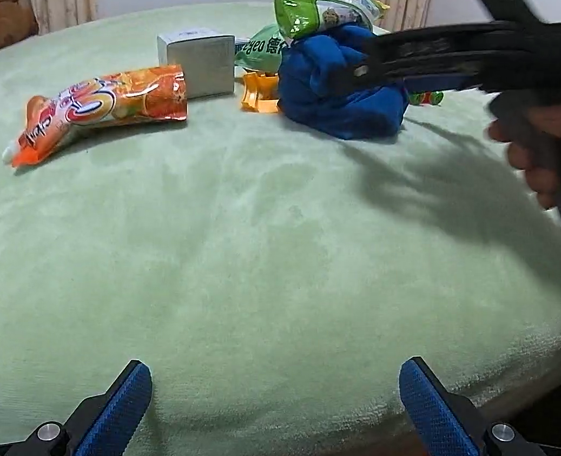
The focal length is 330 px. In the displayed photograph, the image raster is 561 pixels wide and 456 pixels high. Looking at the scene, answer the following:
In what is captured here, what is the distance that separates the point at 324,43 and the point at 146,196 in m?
0.14

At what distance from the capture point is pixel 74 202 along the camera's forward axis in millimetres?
152

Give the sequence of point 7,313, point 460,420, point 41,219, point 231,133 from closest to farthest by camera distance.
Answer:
point 460,420, point 7,313, point 41,219, point 231,133

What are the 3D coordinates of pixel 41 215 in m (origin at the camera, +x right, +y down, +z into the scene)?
(-0.125, -0.011, 0.145)

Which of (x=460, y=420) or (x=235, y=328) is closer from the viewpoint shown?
(x=460, y=420)

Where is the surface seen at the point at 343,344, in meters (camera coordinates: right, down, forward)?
(0.023, 0.041, 0.115)

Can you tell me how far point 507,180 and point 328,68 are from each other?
0.15 meters

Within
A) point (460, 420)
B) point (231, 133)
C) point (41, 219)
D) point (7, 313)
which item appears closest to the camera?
point (460, 420)

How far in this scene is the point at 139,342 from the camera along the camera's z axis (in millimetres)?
107

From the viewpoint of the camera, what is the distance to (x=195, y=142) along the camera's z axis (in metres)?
0.19

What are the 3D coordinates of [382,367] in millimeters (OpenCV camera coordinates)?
(37, 50, 111)

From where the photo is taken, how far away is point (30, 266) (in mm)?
121

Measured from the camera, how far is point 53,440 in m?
0.06

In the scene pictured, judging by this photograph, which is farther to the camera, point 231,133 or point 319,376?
point 231,133

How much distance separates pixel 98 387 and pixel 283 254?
3.41 inches

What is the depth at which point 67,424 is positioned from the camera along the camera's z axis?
63 mm

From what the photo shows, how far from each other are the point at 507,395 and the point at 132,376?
0.16 meters

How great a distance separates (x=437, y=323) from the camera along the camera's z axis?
0.12m

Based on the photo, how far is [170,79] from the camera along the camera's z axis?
20.6 centimetres

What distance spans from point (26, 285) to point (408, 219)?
0.18m

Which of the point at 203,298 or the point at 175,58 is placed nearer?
the point at 203,298

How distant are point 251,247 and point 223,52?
0.19m

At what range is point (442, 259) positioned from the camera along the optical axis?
14.4cm
